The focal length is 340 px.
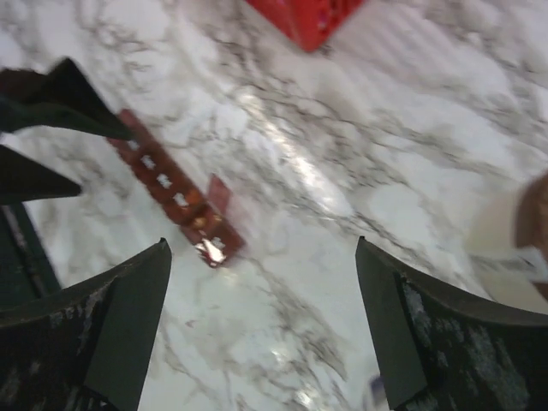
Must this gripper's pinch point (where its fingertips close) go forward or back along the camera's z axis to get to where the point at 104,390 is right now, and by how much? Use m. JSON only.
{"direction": "back", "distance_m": 0.058}

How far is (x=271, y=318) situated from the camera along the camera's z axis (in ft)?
1.027

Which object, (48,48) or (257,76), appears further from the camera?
(48,48)

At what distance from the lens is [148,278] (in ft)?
0.404

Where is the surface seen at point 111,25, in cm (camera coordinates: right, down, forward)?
(-20.4, -22.5, 41.1)

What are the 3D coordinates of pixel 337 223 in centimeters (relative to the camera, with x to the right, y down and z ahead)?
(5.7, 1.6, 31.5)

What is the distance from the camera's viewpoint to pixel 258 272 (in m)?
0.323

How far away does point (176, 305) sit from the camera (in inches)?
13.16

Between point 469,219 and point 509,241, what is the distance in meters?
0.084

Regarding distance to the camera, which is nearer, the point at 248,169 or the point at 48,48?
the point at 248,169

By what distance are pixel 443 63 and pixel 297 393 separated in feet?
1.100

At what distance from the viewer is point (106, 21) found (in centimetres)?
41.4

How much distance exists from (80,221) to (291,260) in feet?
0.799

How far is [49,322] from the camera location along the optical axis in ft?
0.231

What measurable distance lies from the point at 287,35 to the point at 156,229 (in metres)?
0.245

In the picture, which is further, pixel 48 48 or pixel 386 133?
pixel 48 48

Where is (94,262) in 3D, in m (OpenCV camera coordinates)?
(-0.197, 0.060, 0.362)

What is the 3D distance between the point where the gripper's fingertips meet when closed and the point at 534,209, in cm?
15.9

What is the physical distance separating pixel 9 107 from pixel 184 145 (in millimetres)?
177

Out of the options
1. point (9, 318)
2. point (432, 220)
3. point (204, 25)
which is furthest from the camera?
point (204, 25)

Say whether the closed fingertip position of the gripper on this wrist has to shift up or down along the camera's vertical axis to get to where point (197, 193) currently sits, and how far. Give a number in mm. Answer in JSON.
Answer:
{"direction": "up", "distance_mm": 33}

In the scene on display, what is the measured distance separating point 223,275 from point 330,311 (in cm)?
10.8

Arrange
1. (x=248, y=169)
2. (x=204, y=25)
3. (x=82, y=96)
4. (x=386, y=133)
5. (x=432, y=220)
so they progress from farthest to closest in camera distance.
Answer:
(x=204, y=25)
(x=248, y=169)
(x=386, y=133)
(x=432, y=220)
(x=82, y=96)

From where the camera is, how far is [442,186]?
301 mm

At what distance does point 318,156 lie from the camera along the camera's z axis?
0.330 metres

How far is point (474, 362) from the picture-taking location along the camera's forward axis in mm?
62

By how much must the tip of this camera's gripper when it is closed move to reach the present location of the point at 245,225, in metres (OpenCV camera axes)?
(-0.025, -0.002, 0.184)
